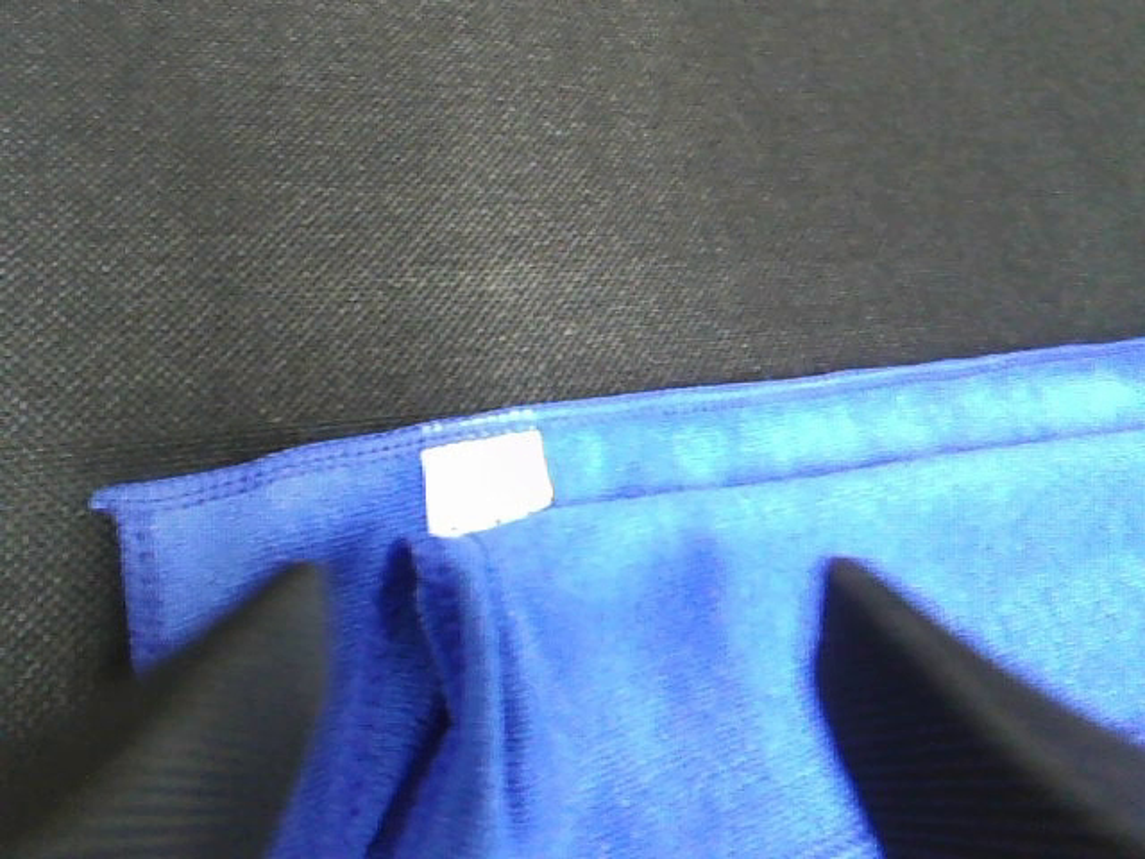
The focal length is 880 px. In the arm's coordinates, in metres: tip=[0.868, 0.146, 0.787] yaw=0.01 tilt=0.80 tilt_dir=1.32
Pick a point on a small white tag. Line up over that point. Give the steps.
Small white tag: at (462, 482)
Where the gripper would land: (500, 659)
Offset right in the picture ≈ -0.010 m
Offset up in the picture ≈ 0.031 m
Picture right, in the arm's axes = (cos(yaw), sin(yaw)) = (cos(0.01), sin(0.01)) = (1.000, 0.010)
Picture up, in the arm's axes = (-sin(yaw), cos(yaw)) = (-0.010, 1.000)
Move = offset right × picture right + offset up × picture up = -0.010 × (1.000, 0.010) + 0.031 × (-0.010, 1.000) = (-0.010, 0.031) m
Target = tip + move = (0.868, 0.146) + (-0.010, 0.031) = (0.858, 0.177) m
Length of the move = √((-0.010)² + 0.031²) = 0.033 m
Lined up before the move (within 0.02 m)? 0.033 ≥ 0.02, so no
